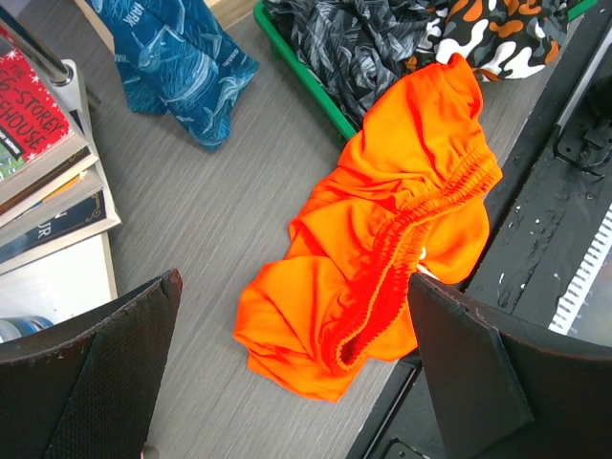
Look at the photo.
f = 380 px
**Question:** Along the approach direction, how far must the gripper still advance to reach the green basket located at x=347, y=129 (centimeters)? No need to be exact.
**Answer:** 29 cm

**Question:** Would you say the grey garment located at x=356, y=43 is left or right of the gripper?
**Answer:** Right

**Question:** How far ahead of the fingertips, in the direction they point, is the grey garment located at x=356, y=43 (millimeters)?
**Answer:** 359 mm

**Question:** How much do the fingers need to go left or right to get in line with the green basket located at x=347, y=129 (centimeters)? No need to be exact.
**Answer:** Right 5 cm

